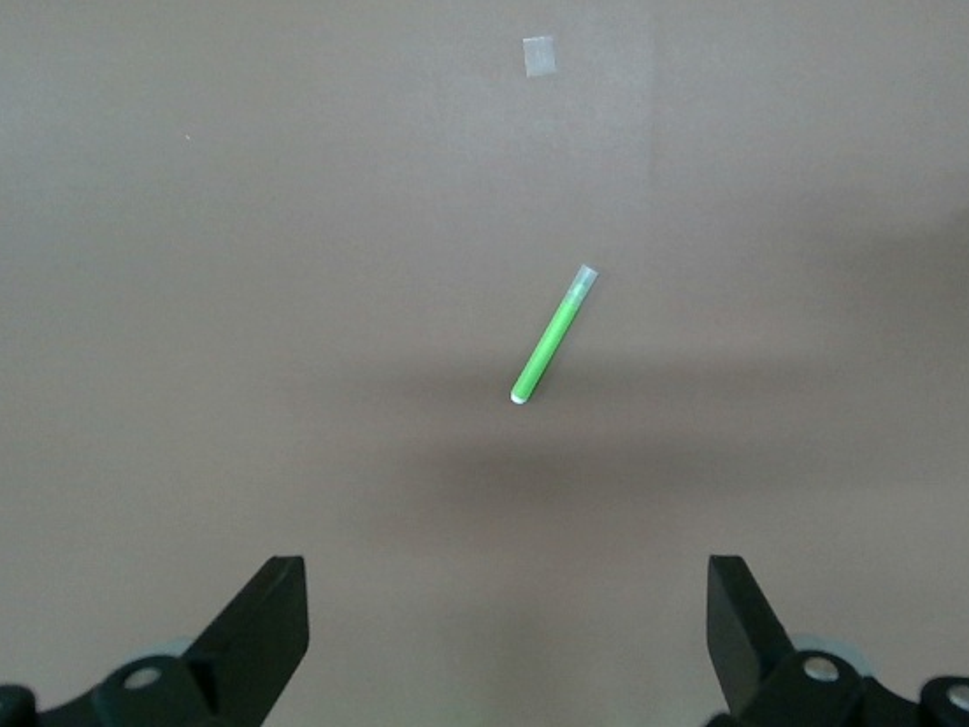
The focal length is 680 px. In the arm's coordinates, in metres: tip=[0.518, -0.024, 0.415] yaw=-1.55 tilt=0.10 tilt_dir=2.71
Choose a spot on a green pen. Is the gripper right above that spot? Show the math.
Green pen: at (559, 323)
Spot straight below the gripper: (561, 297)
Gap right in the picture ≈ -0.001 m
Gap up in the picture ≈ -0.022 m
Picture right, in the arm's axes = (cos(yaw), sin(yaw)) = (cos(-1.55), sin(-1.55)) = (0.021, -1.000)
Picture up, in the arm's axes = (-sin(yaw), cos(yaw)) = (1.000, 0.021)
Move = gap right × picture right + gap up × picture up = -0.001 × (0.021, -1.000) + (-0.022) × (1.000, 0.021) = (-0.022, 0.001) m
Target = tip + move = (0.518, -0.024) + (-0.022, 0.001) = (0.496, -0.023) m
Length of the move = √((-0.022)² + 0.001²) = 0.022 m
Lined up (within 0.02 m)? 0.022 ≥ 0.02, so no
